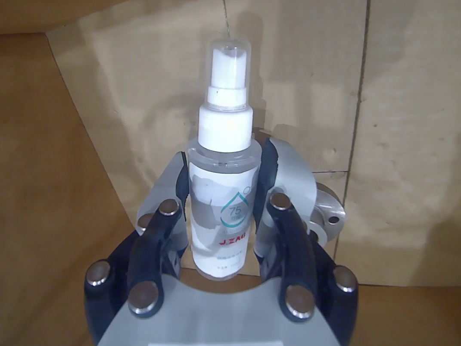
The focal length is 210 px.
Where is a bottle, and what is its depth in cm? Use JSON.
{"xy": [223, 156], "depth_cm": 10.5}
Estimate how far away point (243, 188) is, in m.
0.107
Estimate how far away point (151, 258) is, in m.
0.068
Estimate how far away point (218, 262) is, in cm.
13.7
